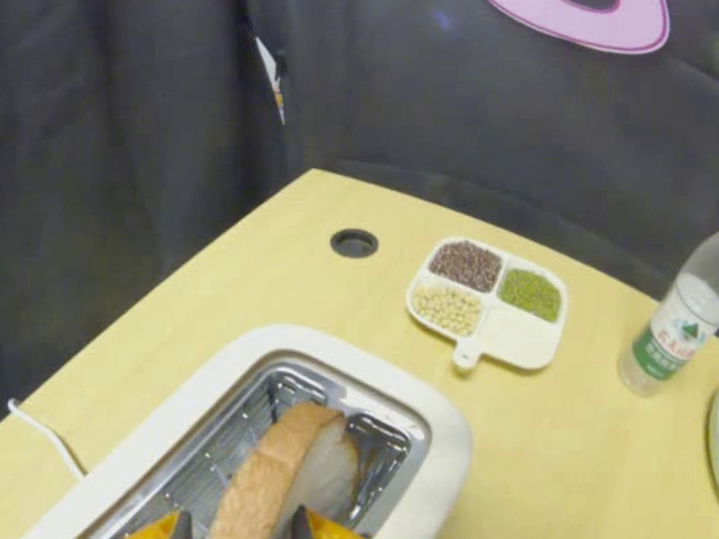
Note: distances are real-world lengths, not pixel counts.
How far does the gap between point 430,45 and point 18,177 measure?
54.0 centimetres

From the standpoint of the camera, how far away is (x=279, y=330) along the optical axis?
0.615ft

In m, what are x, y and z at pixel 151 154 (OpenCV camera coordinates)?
(-0.275, -0.197, 0.557)

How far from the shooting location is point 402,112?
58.8 cm

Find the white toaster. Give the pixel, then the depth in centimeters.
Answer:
(456, 440), 14.9 centimeters

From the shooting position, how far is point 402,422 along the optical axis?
0.156m

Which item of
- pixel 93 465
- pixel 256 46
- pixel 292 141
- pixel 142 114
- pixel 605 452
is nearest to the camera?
pixel 93 465

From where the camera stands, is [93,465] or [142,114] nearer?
[93,465]

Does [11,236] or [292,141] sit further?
[292,141]

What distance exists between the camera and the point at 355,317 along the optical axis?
0.418m

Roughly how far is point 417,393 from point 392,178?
545 millimetres

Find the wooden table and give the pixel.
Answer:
(564, 454)

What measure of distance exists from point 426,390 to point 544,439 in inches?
8.91

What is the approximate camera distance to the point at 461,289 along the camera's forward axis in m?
0.432

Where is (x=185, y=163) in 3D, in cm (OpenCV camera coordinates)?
(-24.0, -18.5, 59.8)

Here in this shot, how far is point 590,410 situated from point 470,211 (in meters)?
0.381

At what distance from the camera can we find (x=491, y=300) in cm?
42.3

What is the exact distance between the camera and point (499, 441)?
31.8 cm

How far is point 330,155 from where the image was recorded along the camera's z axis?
0.682m

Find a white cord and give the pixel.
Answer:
(48, 440)

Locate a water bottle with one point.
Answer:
(689, 311)
